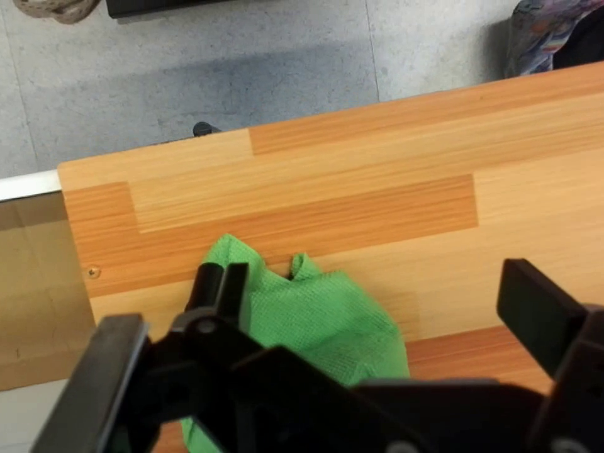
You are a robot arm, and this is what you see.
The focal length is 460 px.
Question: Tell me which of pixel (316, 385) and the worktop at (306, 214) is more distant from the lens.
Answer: the worktop at (306, 214)

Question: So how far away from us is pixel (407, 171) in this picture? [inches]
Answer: around 10.1 inches

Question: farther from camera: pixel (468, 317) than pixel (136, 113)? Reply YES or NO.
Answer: NO

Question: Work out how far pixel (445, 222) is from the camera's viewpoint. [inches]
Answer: around 10.3 inches

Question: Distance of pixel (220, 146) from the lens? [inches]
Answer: around 10.0 inches

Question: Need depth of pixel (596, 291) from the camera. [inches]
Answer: around 10.4 inches

